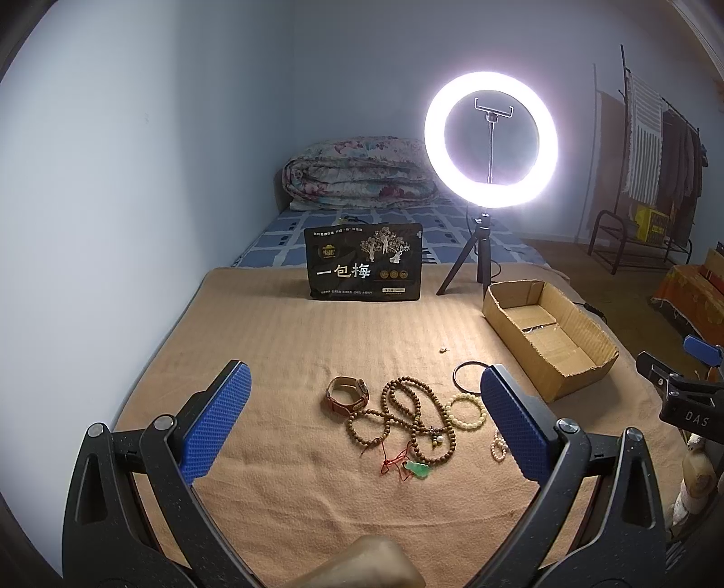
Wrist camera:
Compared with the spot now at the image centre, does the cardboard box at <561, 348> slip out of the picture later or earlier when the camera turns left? earlier
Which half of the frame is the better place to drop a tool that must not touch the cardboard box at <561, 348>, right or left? left
